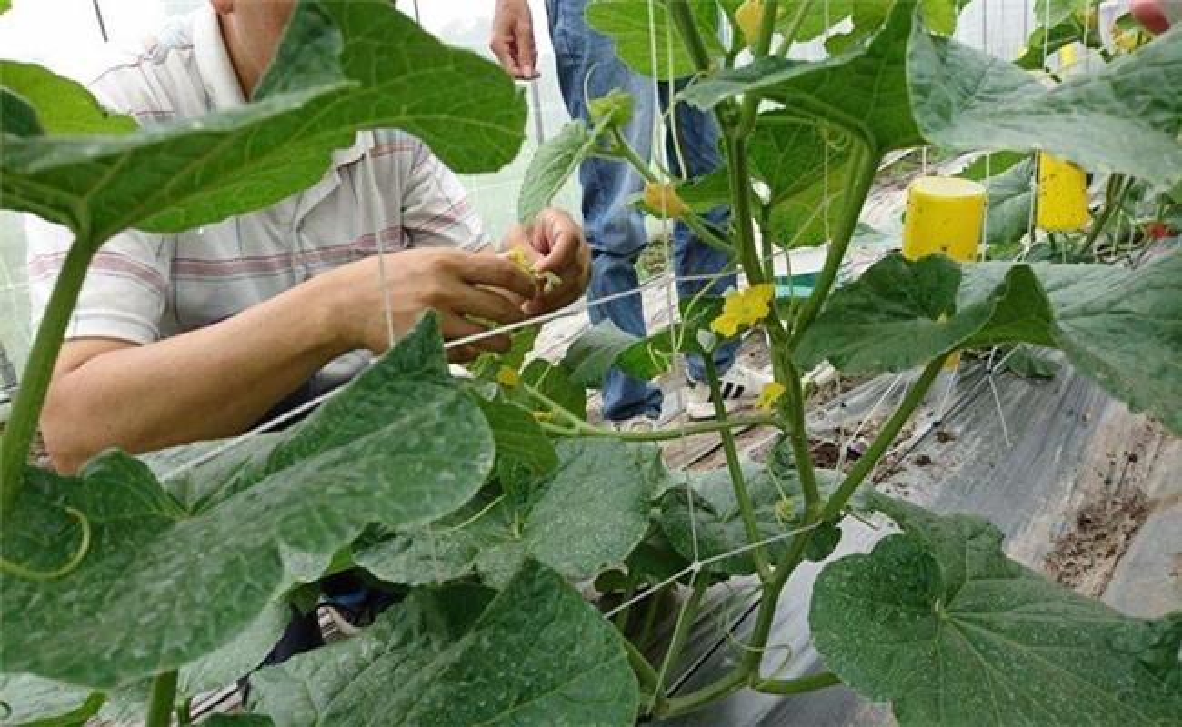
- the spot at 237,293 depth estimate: 164.6 centimetres.
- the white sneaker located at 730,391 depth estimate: 253.1 centimetres.
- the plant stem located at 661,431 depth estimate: 116.5 centimetres.
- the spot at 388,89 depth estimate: 85.4 centimetres.
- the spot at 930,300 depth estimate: 108.0 centimetres.
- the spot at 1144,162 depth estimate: 89.1 centimetres.
